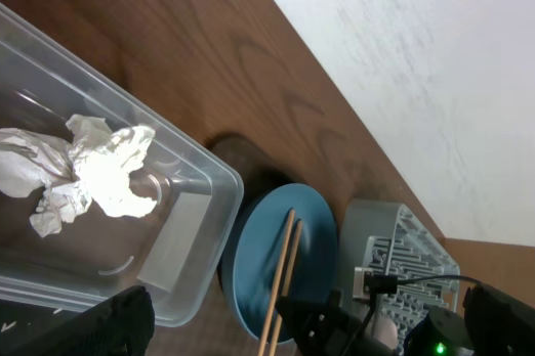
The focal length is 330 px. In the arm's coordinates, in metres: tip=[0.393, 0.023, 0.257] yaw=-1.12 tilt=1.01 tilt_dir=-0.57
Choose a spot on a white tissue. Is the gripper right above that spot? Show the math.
White tissue: pixel (28, 160)
Where the gripper would land: (30, 227)
Gap right in the image ~ -0.010 m
Gap up in the image ~ 0.049 m
Image right, in the arm's axes = (cos(yaw), sin(yaw)) = (cos(-1.12), sin(-1.12)) = (0.436, -0.900)
Image up, in the arm's axes = (-sin(yaw), cos(yaw)) = (0.900, 0.436)
Move = gap right * image right + gap up * image up = -0.010 * (0.436, -0.900) + 0.049 * (0.900, 0.436) = (0.040, 0.030) m
New position = tip + move = (0.393, 0.023) + (0.040, 0.030) = (0.433, 0.053) m
Length of the move = sqrt(0.040**2 + 0.030**2) = 0.050 m
Lined up (within 0.02 m)? 0.050 >= 0.02, so no
